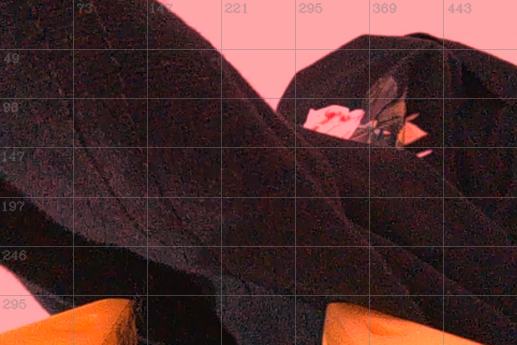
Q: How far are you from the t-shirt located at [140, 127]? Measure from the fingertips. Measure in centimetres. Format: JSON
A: {"result_cm": 4.7}
